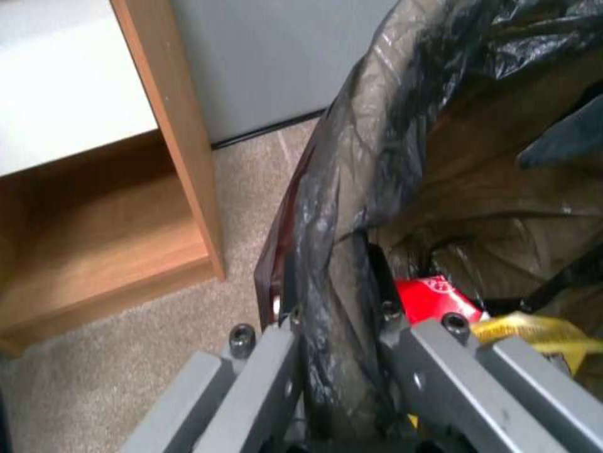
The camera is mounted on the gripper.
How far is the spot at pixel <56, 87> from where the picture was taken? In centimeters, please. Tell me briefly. The camera is separated from the spot at pixel <56, 87> by 30.1 cm.
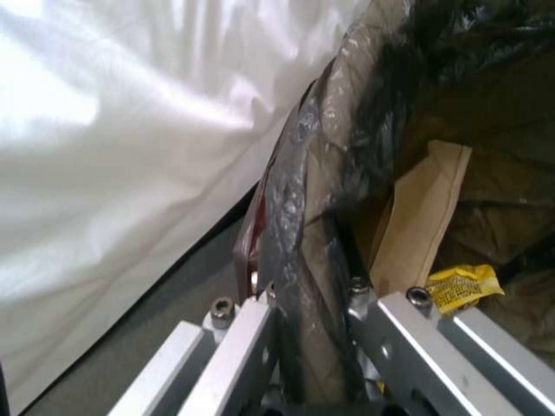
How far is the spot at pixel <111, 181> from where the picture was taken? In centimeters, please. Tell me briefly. The camera is separated from the spot at pixel <111, 181> by 27.8 cm.
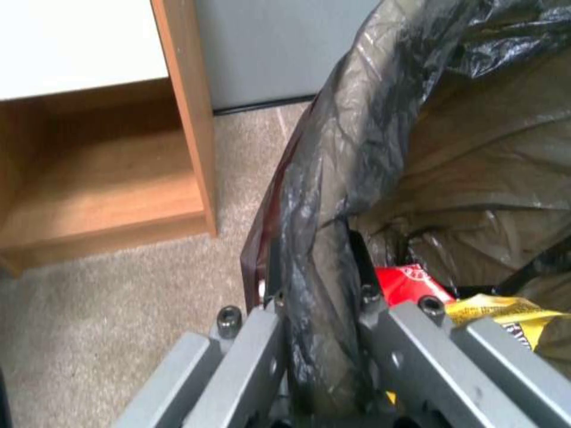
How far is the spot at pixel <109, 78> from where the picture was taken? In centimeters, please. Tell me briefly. The camera is separated from the spot at pixel <109, 78> by 35.2 cm.
